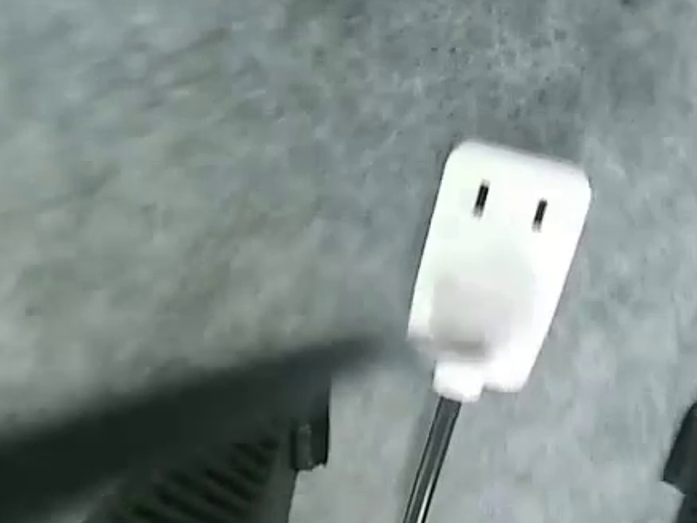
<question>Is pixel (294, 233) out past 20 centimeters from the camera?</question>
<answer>No.</answer>
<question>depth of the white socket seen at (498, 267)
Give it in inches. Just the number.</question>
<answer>5.7</answer>
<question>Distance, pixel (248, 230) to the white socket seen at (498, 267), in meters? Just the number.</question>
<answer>0.061</answer>
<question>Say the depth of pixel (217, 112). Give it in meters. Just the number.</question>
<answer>0.163</answer>
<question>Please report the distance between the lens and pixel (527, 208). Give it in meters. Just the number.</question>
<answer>0.143</answer>
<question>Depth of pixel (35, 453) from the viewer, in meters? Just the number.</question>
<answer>0.196</answer>
